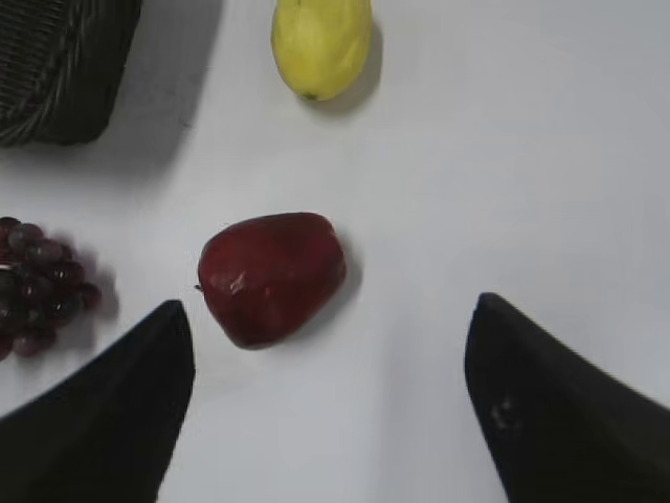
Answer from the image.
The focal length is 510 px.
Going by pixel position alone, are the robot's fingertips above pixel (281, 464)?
Yes.
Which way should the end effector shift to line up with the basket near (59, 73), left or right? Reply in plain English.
The basket is positioned to the gripper's left.
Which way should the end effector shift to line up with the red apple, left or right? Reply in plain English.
The red apple is positioned to the gripper's left.
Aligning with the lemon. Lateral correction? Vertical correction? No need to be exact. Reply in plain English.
To aim the arm at the lemon, jog it 0 cm to the left and 5 cm up.
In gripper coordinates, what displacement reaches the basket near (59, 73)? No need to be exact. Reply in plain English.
In the end effector's own frame, reaching the basket near (59, 73) takes a move of 14 cm to the left, 4 cm up and 19 cm forward.
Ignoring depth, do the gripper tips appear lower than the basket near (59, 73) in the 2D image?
Yes.
